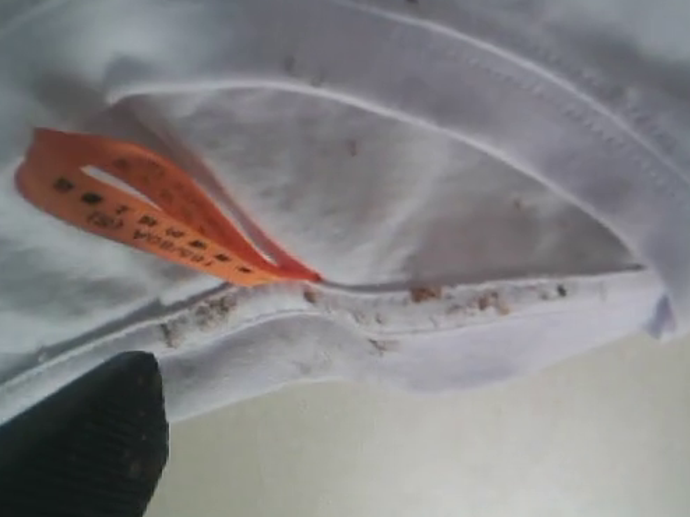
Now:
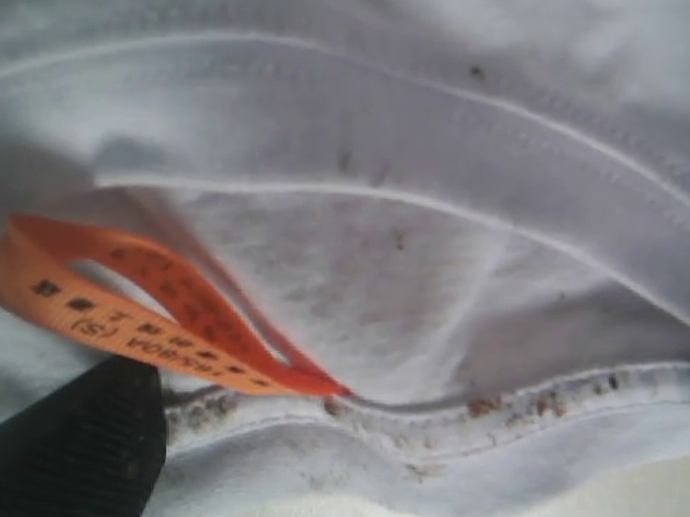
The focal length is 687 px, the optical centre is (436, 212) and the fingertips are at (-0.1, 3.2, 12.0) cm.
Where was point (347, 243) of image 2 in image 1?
[309, 150]
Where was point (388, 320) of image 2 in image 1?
[343, 213]
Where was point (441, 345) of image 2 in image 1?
[388, 236]
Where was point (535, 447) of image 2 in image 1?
[482, 337]
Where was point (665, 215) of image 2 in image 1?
[584, 124]
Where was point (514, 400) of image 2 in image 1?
[455, 293]
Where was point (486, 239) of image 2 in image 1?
[428, 148]
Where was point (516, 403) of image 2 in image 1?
[457, 296]
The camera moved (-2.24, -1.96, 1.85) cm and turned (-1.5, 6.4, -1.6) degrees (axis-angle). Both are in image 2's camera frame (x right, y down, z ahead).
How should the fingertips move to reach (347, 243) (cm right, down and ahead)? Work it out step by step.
Same point in image 1: (309, 150)
Lens distortion: small
With the camera's turn undone = (309, 150) rotated by (1.5, -6.4, 1.6) degrees = (229, 125)
Disparity in x = 229 - 347 = -118 px
Pixels from centre = 229 - 436 = -207 px
Depth = (focal length × move right - pixels from centre × move ahead) / disparity = (687 × (-2.24) - (-207) × 1.85) / (-118) = (-1538.88 - (-382.95)) / (-118) = -1155.93 / (-118) = 9.8 cm
Right of the camera = (x - centre x) × depth / focal length = (347 - 436) × 9.8 / 687 = -1.3 cm
Down from the camera = (y - centre y) × depth / focal length = (243 - 212) × 9.8 / 687 = 0.4 cm
From the fingertips = (right, down, depth) - fingertips = (-1.3, 0.4, 9.8) - (-0.1, 3.2, 12.0) = (-1.2, -2.8, -2.2) cm
Between the fingers? no
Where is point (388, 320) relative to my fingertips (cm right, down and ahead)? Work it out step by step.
Same point in image 1: (343, 213)
Lens distortion: small
With the camera's turn undone = (343, 213) rotated by (1.5, -6.4, 1.6) degrees = (264, 191)
Disparity in y = 191 - 320 = -129 px
Pixels from centre = 191 - 212 = -21 px
Depth = (focal length × move down - pixels from centre × move ahead) / disparity = (687 × (-1.96) - (-21) × 1.85) / (-129) = (-1346.52 - (-38.85)) / (-129) = -1307.67 / (-129) = 10.1 cm
Right of the camera = (x - centre x) × depth / focal length = (388 - 436) × 10.1 / 687 = -0.7 cm
Down from the camera = (y - centre y) × depth / focal length = (320 - 212) × 10.1 / 687 = 1.6 cm
From the fingertips = (right, down, depth) - fingertips = (-0.7, 1.6, 10.1) - (-0.1, 3.2, 12.0) = (-0.6, -1.6, -1.9) cm
Between the fingers? no
